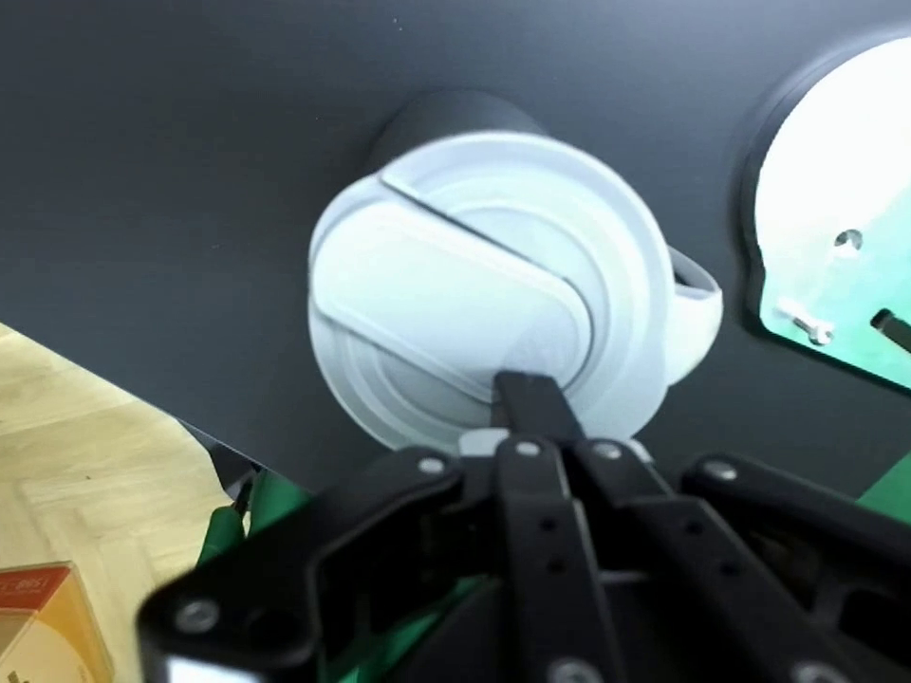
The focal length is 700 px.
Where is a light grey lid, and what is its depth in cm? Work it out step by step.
Location: (618, 235)
Edges: (309, 304), (672, 274)
Size in the image = sqrt((672 - 309)^2 + (304 - 274)^2) = 364 px
Physical size: about 8.6 cm
Depth = focal length * physical size / size in the image = 700 * 8.6 / 364 = 16.5 cm
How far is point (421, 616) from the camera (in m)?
0.12
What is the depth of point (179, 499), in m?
1.38
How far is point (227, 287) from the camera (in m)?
0.42
